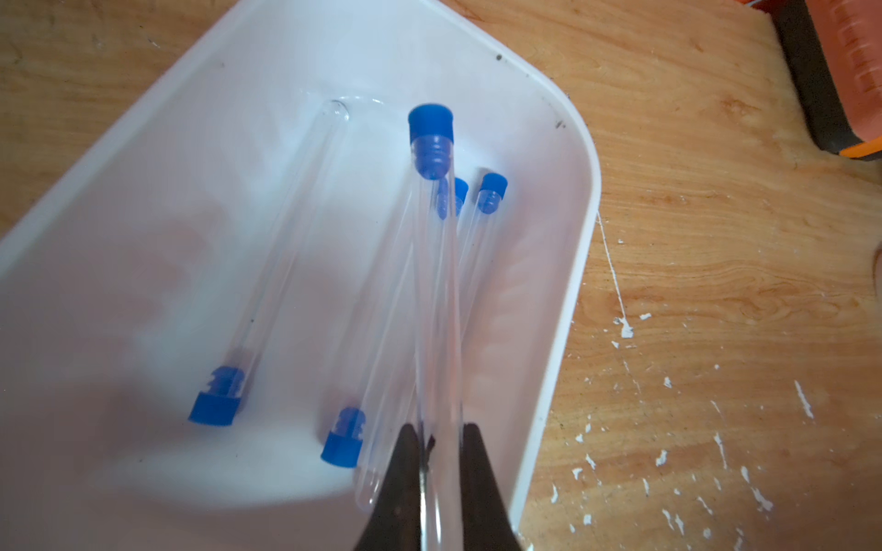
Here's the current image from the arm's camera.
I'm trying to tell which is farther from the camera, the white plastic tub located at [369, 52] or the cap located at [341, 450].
The white plastic tub.

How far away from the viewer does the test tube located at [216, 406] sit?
The depth is 4.8 inches.

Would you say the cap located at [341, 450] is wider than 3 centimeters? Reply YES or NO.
NO

